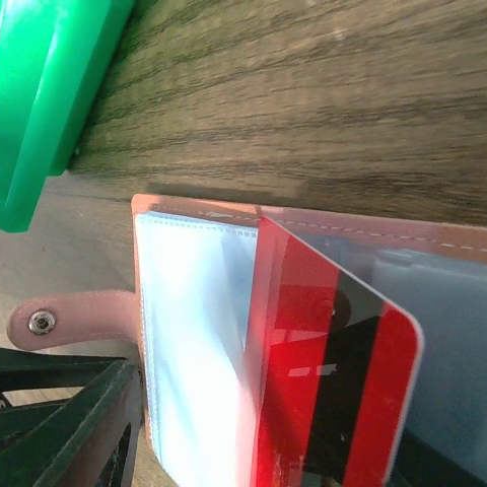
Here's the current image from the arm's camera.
> How far should the hand move laterally to line up with the card holder at <470, 281> in cm? Format: JSON Use signs: + is right.
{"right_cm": 4.5}
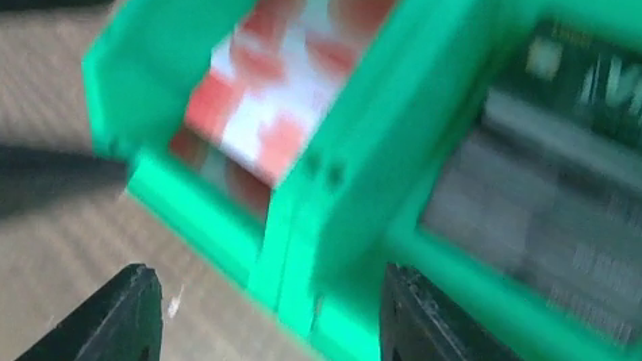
> How far should the hand move laterally to line up with the glossy-sleeved salmon card holder at <281, 66> in cm? Format: JSON Positive means right.
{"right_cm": 0.6}
